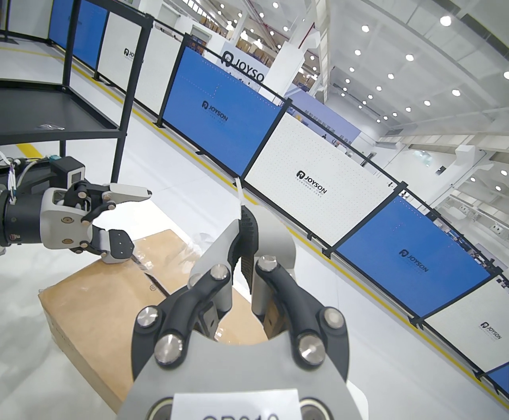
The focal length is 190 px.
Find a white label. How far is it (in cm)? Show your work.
Location: (280, 404)
Endpoints: (172, 404), (299, 404)
Span in pixels = 299 - 172 = 127 px
Real span ≈ 3.3 cm
Depth = focal length · real span / span in pixels = 190 · 3.3 / 127 = 4.9 cm
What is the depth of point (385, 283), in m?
2.266
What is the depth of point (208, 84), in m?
2.108
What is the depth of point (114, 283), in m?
0.281
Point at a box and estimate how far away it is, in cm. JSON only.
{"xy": [90, 311], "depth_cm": 24.5}
